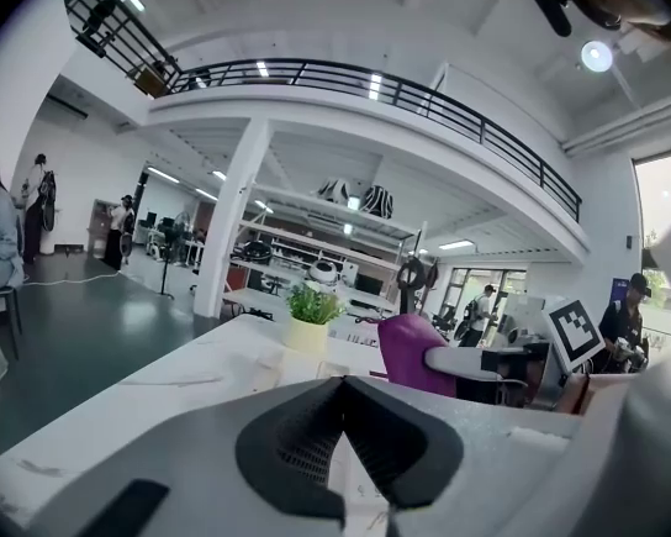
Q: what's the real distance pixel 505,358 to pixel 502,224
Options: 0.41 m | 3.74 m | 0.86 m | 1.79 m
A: 3.74 m
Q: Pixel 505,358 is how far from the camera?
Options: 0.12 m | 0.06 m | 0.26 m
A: 0.12 m
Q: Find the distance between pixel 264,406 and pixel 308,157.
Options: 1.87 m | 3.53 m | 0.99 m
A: 3.53 m
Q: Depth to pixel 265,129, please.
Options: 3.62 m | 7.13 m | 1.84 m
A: 1.84 m
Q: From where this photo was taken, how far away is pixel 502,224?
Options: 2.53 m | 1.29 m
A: 2.53 m
